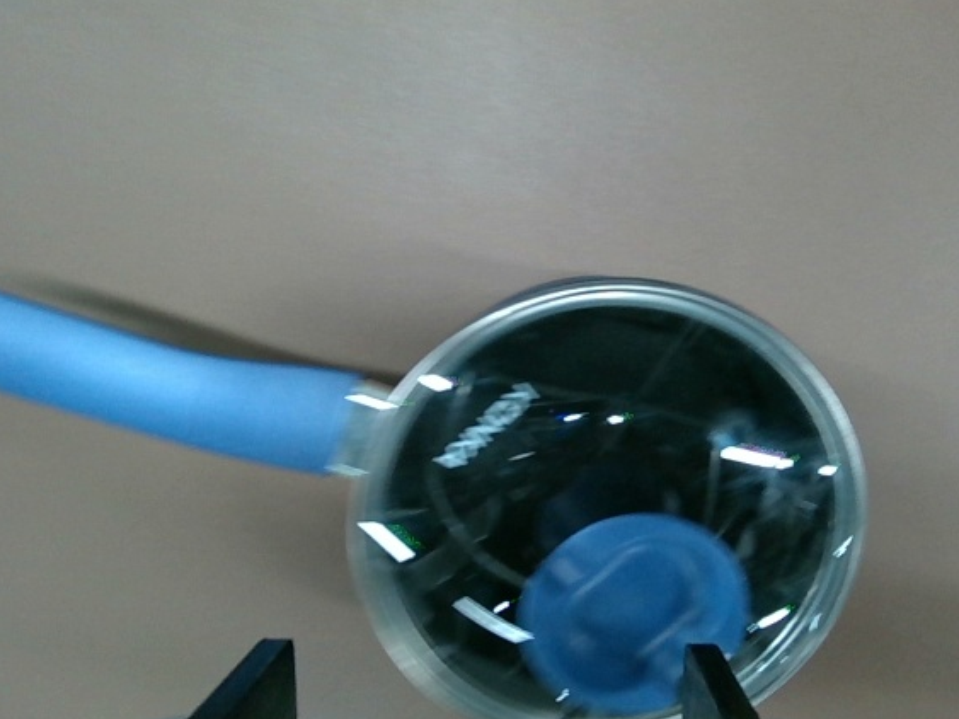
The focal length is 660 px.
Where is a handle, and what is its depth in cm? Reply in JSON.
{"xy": [258, 411], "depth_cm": 21.5}
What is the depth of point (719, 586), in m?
0.181
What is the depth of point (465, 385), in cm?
21.6
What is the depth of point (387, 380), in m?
0.294
